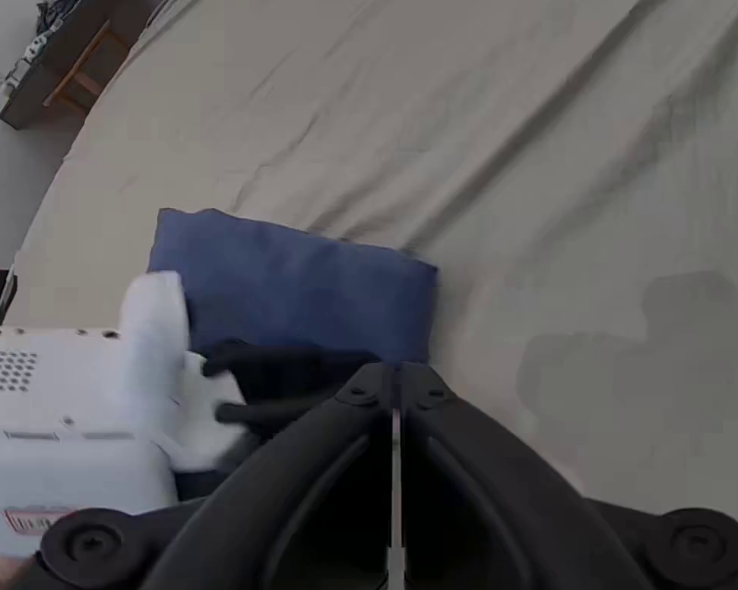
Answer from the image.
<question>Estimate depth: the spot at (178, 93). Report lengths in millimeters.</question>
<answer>Somewhere near 631 millimeters.</answer>
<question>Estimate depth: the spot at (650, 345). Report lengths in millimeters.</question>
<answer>Somewhere near 183 millimeters.</answer>
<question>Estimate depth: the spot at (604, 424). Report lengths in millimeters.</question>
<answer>Somewhere near 186 millimeters.</answer>
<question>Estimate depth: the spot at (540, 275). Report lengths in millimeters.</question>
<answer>Somewhere near 226 millimeters.</answer>
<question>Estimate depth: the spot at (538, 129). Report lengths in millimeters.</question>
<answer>Somewhere near 253 millimeters.</answer>
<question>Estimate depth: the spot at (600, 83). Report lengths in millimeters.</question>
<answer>Somewhere near 235 millimeters.</answer>
